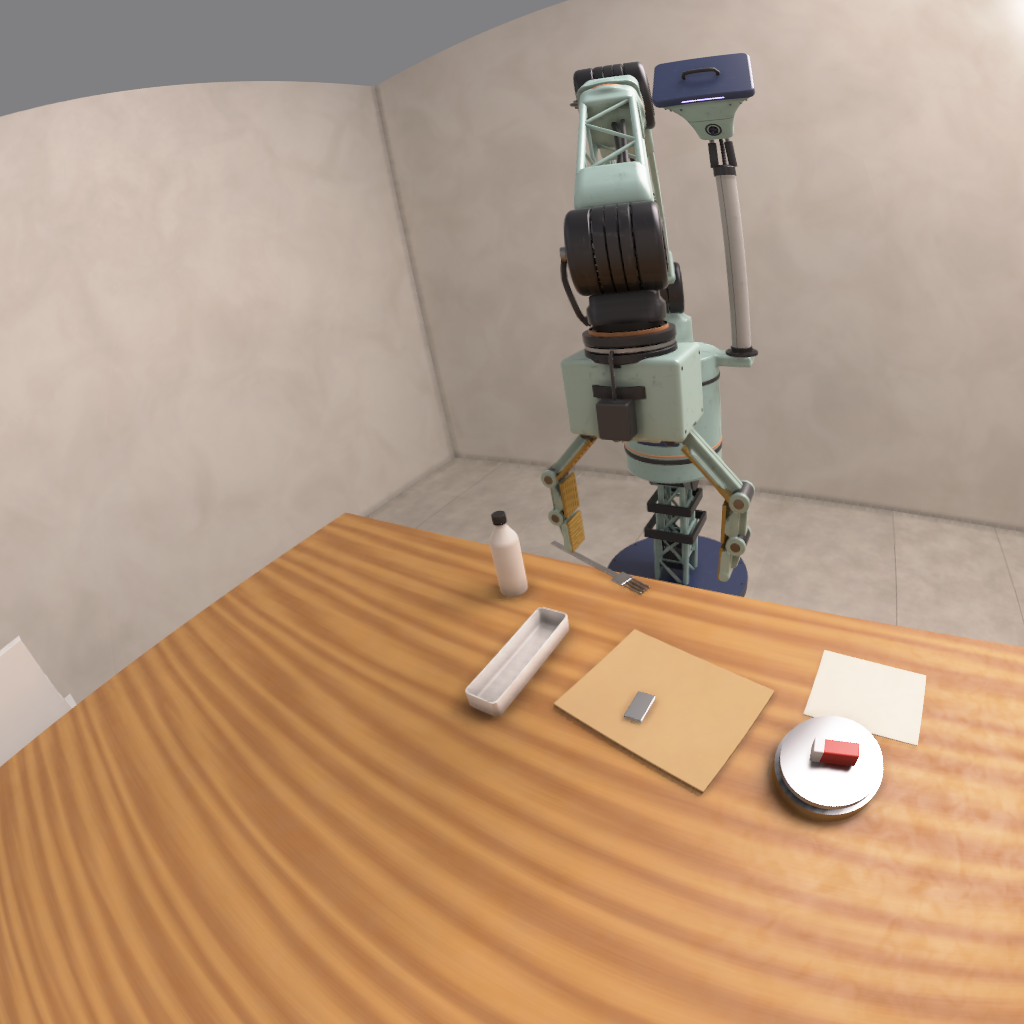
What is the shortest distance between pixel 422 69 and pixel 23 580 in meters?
3.390

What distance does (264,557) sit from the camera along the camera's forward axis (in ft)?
8.424

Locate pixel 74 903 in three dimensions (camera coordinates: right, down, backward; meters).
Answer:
(-0.667, 0.597, -0.424)

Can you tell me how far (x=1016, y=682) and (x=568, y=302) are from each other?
8.536ft

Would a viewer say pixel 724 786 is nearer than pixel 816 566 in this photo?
Yes

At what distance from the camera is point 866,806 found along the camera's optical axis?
1.505 feet

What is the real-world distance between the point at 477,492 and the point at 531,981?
283.5 cm

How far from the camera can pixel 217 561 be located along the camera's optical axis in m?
2.334

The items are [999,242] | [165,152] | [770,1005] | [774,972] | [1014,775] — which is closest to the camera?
[770,1005]

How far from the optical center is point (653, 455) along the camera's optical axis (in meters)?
1.373

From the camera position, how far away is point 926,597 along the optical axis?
5.216 feet

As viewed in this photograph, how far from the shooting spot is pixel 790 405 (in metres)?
2.237

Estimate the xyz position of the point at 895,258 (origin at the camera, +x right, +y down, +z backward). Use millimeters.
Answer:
(1636, -1082, -1611)

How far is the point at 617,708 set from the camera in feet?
2.279

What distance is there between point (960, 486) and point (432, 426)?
320.4cm

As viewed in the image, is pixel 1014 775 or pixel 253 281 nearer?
pixel 1014 775

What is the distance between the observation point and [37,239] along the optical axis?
1.299m

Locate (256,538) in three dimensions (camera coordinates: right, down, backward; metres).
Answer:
(-1.345, 0.140, -2.514)

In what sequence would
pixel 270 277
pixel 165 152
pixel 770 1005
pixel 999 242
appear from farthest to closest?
pixel 270 277 > pixel 165 152 > pixel 999 242 > pixel 770 1005

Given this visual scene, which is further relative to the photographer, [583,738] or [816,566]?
[816,566]

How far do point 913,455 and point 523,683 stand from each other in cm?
229.8

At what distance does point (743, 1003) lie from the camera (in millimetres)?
309

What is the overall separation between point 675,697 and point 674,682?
0.097 feet
